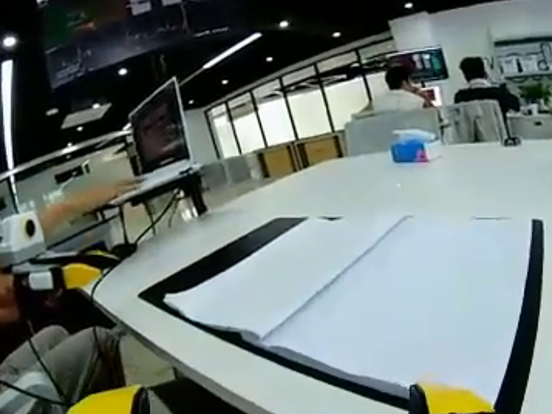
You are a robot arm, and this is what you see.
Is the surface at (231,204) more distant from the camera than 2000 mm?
No.

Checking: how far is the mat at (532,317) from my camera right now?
174 mm.

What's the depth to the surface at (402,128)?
1326 mm.

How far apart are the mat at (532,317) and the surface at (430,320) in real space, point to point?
84 mm.

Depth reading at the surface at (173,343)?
292 mm.

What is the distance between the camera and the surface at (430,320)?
211 mm.

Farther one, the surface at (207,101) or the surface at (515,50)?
The surface at (207,101).

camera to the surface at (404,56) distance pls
2960 mm.

